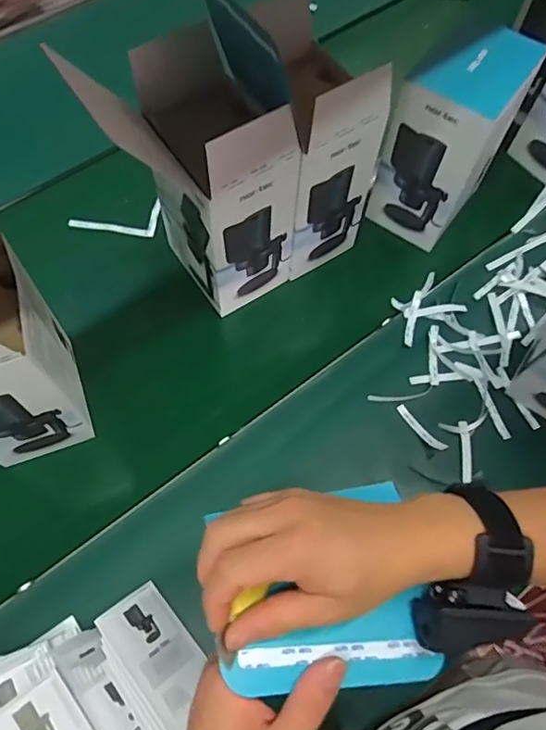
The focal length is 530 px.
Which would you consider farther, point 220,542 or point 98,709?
point 98,709

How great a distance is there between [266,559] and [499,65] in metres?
0.631

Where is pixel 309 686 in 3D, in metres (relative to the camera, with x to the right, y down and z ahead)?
(0.021, 0.182, 0.296)

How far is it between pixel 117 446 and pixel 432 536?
57.8 centimetres

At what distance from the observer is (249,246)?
65.2 centimetres

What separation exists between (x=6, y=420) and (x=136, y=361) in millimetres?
284

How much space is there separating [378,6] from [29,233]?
35.79 inches

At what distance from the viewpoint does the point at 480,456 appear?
2.184ft

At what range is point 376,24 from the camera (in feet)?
3.932

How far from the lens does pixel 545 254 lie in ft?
2.639

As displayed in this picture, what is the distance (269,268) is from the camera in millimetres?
724

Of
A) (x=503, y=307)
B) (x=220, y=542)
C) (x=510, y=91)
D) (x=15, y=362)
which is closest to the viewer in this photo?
(x=220, y=542)

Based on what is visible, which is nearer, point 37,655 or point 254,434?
point 37,655

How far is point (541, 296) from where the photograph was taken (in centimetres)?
77.9

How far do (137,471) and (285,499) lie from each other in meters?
0.518

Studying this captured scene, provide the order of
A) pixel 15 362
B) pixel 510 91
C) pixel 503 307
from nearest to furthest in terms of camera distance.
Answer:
pixel 15 362 < pixel 510 91 < pixel 503 307

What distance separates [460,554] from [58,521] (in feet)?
1.914

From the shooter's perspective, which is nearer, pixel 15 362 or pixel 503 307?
pixel 15 362

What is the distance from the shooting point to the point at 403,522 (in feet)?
1.028

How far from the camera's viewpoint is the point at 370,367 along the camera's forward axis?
2.359 feet

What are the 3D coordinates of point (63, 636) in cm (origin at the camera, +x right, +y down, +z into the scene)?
(-22.5, 29.1, 55.4)

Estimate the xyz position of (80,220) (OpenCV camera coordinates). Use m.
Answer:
(-0.294, -0.220, 0.813)

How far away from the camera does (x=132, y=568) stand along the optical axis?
62.0cm
